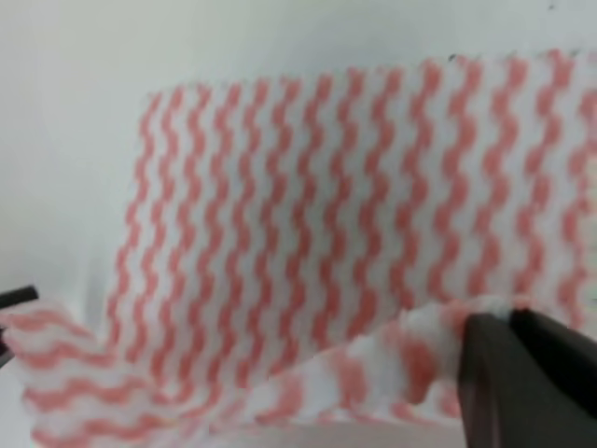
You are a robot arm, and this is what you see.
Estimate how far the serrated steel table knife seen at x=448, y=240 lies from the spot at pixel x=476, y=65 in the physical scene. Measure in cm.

This photo doesn't show any serrated steel table knife.

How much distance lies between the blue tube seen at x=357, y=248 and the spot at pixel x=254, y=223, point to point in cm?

This image doesn't seem to have a blue tube in it.

